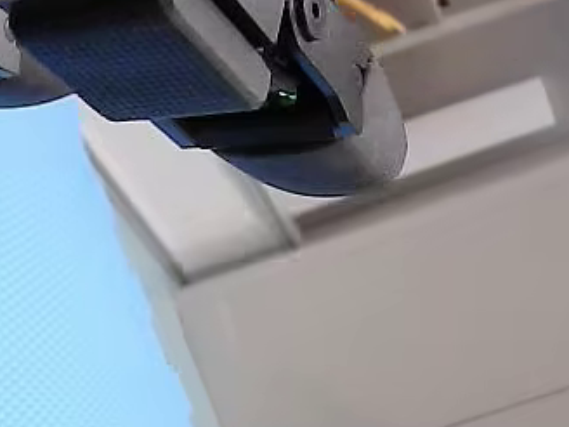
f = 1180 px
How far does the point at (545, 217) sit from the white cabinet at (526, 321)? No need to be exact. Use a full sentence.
Going straight from the white cabinet at (526, 321) to the point at (545, 217) covers 0.2 meters.
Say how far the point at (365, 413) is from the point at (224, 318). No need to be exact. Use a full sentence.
A string stretched from the point at (365, 413) to the point at (224, 318) would measure 0.4 meters.
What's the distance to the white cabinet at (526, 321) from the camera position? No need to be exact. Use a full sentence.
Relative to the camera, the white cabinet at (526, 321) sits at a depth of 2.4 meters.
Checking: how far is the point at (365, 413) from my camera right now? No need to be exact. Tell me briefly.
The point at (365, 413) sits 2.6 meters from the camera.
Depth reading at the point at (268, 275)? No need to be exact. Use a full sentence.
The distance between the camera and the point at (268, 275) comes out to 2.6 meters.
